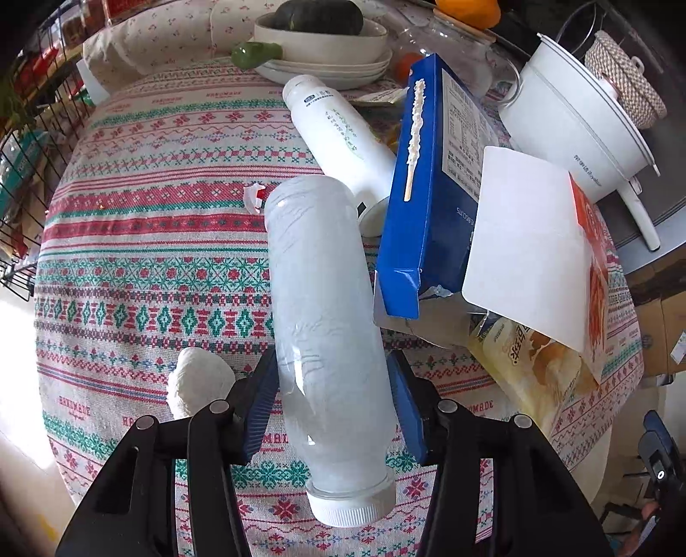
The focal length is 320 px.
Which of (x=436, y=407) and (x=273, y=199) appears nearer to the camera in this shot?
(x=436, y=407)

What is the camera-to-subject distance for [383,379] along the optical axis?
3.66 inches

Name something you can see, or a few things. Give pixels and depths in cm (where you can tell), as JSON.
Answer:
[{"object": "frosted white bottle", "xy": [325, 300], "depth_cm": 9.6}, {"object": "patterned tablecloth", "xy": [150, 256], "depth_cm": 15.4}, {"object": "crumpled tissue", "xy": [197, 381], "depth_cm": 11.6}, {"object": "wire rack", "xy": [16, 150]}, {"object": "bowl", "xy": [329, 47]}, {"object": "torn blue box", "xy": [428, 193], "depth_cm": 10.5}]

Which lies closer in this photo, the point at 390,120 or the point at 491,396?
the point at 491,396

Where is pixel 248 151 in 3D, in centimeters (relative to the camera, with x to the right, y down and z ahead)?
(-7.3, -11.5, 19.5)

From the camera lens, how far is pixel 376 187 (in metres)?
0.144

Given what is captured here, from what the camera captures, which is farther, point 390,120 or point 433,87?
point 390,120

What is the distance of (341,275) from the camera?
3.94 inches

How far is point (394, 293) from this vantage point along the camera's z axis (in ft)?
0.353

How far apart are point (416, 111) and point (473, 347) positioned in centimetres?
15.2

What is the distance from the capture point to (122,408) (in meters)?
0.117

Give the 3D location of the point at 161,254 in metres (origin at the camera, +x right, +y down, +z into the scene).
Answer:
(-0.119, -0.024, 0.156)

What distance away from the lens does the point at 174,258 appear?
0.157 metres

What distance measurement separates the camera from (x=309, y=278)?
0.098m

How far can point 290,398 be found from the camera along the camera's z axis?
9.0 centimetres

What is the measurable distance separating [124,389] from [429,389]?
0.172 m

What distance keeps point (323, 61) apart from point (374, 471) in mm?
305

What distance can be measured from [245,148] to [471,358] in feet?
0.797
